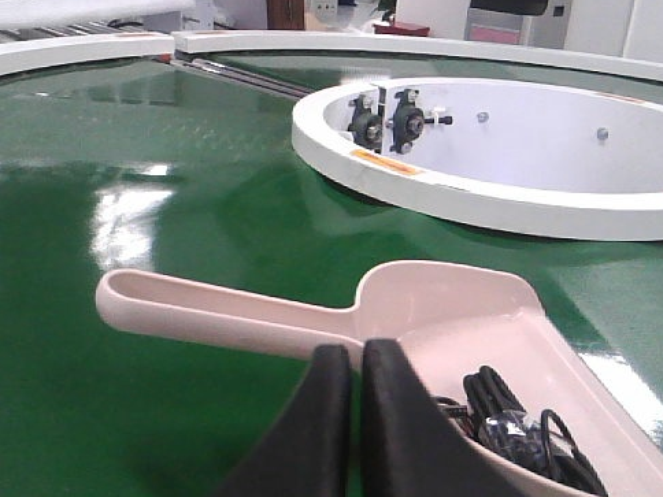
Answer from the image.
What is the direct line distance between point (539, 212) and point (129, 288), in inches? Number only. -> 16.0
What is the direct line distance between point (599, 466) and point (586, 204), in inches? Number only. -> 12.3
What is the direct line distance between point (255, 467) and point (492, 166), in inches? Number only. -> 44.4
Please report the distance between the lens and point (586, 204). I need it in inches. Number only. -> 23.8
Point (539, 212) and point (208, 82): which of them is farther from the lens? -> point (208, 82)
